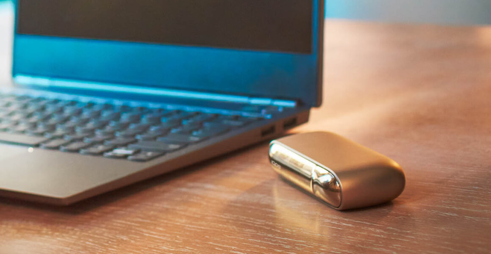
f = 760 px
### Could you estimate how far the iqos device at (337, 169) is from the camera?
48.1cm.

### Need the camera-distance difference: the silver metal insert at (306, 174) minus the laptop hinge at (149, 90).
-22.6cm.

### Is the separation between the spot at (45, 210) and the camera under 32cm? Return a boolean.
False

